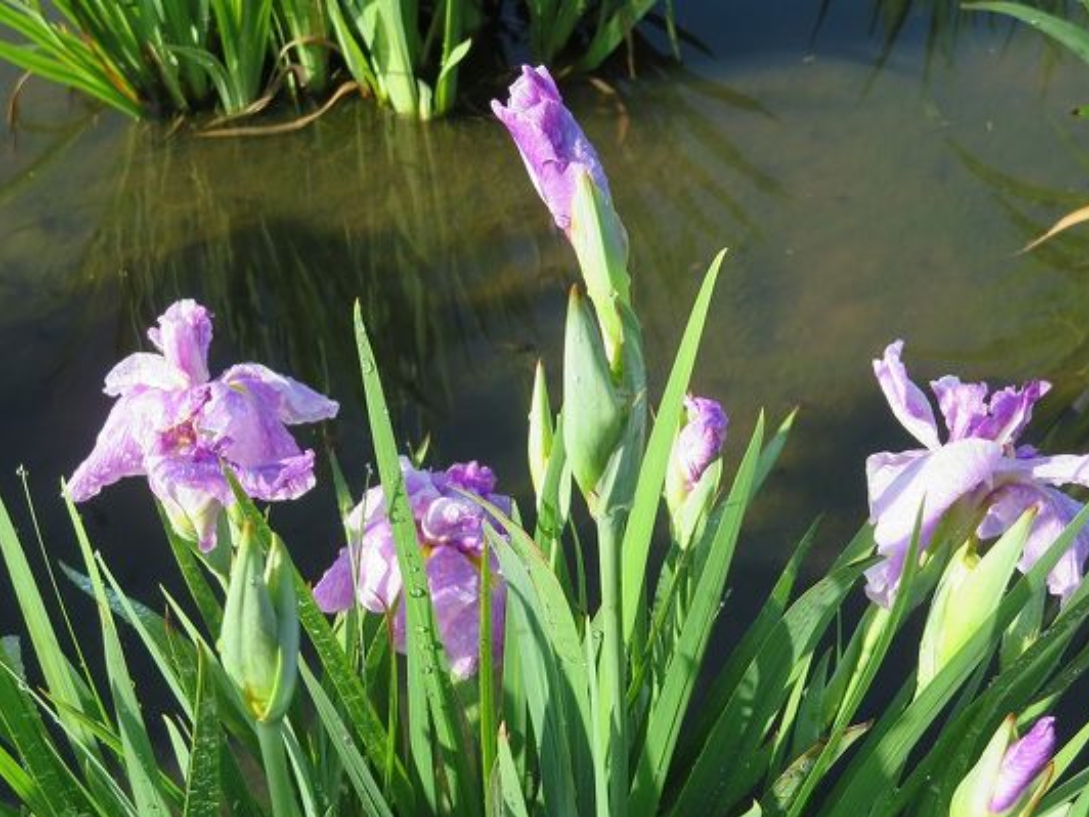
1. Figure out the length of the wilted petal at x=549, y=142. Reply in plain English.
I make the wilted petal at x=549, y=142 about 6.3 centimeters.
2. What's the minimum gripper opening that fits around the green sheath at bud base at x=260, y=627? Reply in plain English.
I'd put it at 2.7 centimeters.
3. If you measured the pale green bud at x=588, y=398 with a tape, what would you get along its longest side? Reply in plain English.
Somewhere around 7.7 centimeters.
